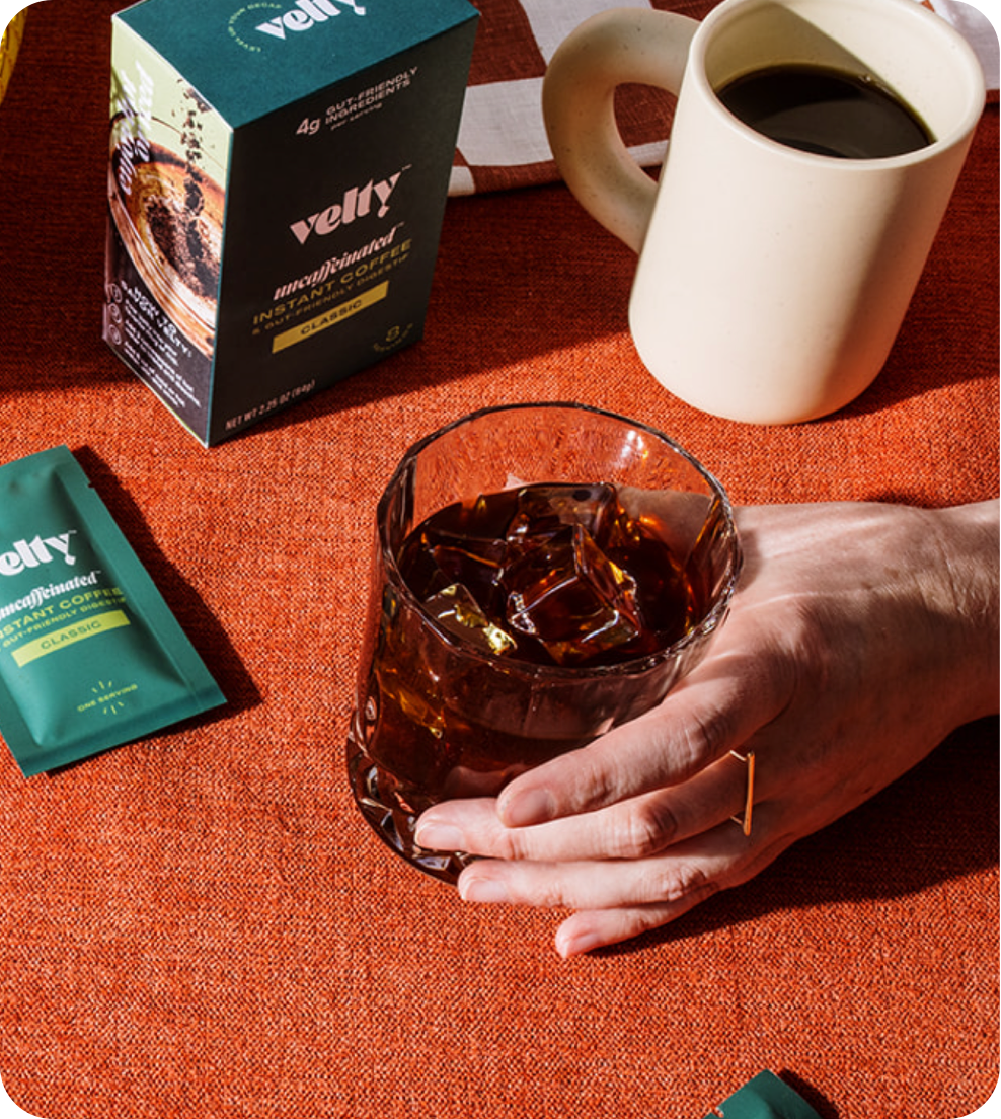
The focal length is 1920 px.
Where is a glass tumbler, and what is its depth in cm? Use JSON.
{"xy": [494, 691], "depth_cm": 40.9}
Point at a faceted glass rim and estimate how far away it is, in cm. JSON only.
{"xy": [560, 669], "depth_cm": 39.3}
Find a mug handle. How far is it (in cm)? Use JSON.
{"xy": [594, 108], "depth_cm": 53.5}
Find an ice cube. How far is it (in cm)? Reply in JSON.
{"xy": [569, 595], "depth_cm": 44.6}
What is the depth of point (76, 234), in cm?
57.0
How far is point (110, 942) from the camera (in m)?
0.45
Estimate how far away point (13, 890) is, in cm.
44.9
